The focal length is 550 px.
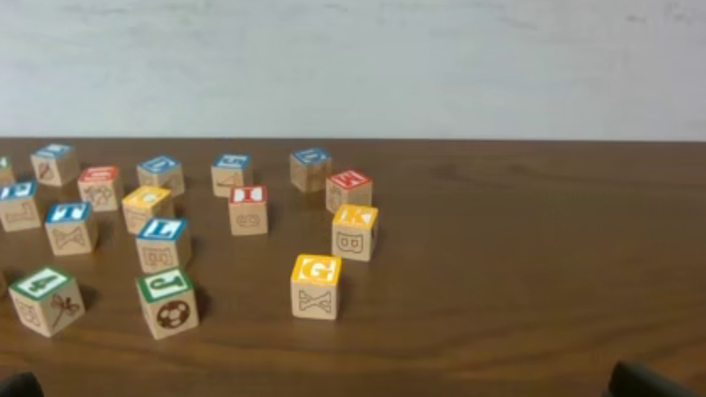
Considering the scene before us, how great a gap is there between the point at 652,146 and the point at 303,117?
0.385 m

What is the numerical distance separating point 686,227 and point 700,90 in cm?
21.6

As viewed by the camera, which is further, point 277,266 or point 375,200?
point 375,200

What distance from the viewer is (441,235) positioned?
0.452 m

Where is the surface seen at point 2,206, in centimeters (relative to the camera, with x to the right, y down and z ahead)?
(-28.7, 0.7, 42.7)

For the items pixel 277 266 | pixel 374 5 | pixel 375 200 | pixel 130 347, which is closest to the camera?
pixel 130 347

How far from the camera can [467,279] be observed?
40.0cm

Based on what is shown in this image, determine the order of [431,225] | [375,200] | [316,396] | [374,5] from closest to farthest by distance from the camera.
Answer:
[316,396]
[431,225]
[375,200]
[374,5]

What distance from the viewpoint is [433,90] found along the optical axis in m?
0.603

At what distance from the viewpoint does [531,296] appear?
0.384 metres

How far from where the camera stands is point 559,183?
537 mm

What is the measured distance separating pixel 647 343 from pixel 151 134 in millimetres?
523

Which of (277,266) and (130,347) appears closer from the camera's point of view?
(130,347)

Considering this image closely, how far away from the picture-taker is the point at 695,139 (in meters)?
0.635

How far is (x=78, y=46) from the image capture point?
57.1 centimetres

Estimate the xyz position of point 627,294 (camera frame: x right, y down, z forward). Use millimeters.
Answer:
(189, 67, 389)

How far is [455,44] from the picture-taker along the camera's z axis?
0.581 m

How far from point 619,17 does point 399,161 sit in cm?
26.1

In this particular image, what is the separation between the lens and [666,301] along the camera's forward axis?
0.385 m

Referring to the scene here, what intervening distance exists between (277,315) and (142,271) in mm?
115

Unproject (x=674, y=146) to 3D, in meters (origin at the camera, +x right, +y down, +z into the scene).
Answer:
(0.350, -0.056, 0.622)

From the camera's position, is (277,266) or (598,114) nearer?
(277,266)

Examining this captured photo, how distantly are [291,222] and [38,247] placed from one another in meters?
0.205
